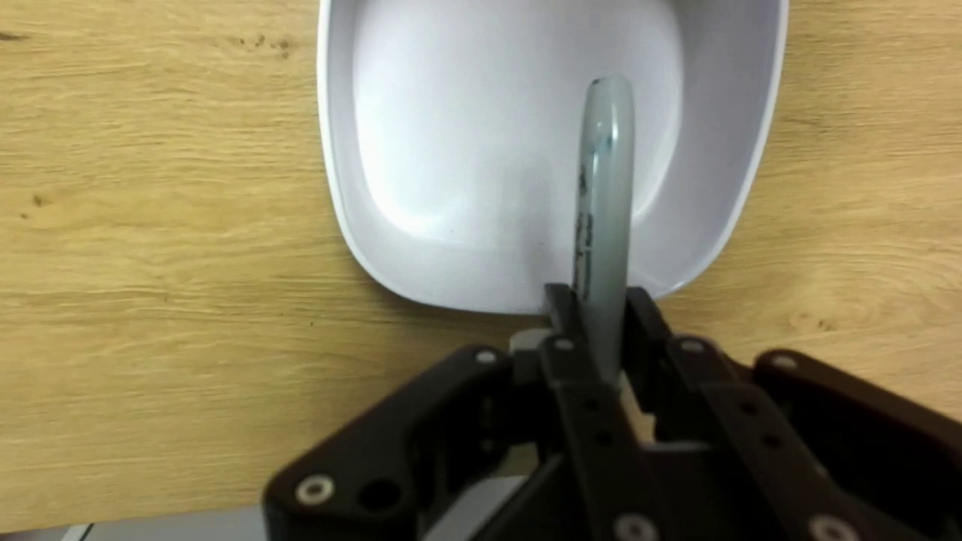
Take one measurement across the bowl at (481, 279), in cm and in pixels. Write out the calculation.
True span ≈ 17.3 cm
Edge pixels: (324, 157), (760, 157)
Span in pixels = 760 - 324 = 436 px
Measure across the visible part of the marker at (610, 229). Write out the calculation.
True span ≈ 1.5 cm
Edge pixels: (576, 228), (630, 231)
Span in pixels = √((630 - 576)² + (231 - 228)²) = 54 px
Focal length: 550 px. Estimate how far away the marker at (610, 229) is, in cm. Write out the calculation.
Distance from the camera = focal length · true span / span in pixels = 550 · 1.5 / 54 = 15.3 cm
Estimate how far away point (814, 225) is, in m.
0.321
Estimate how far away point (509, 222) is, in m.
0.293
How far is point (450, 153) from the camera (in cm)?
27.6
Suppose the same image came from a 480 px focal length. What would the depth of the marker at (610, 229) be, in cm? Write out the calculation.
Distance from the camera = focal length · true span / span in pixels = 480 · 1.5 / 54 = 13.3 cm
